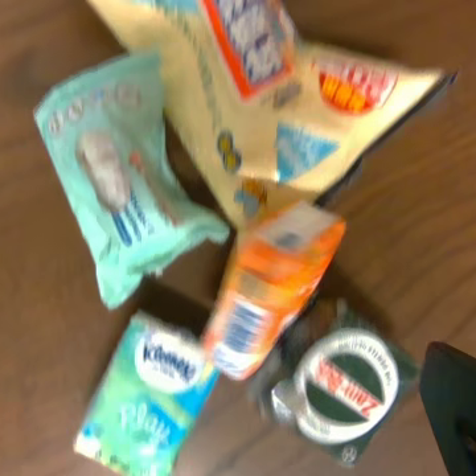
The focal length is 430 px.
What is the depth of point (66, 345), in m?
0.25
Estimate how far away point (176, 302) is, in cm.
24.6
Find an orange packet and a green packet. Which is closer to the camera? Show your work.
Orange packet: pixel (286, 250), depth ~ 15.8 cm
Green packet: pixel (159, 381), depth ~ 21.4 cm
Comparison: 15.8 < 21.4
Answer: orange packet
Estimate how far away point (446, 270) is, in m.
0.24
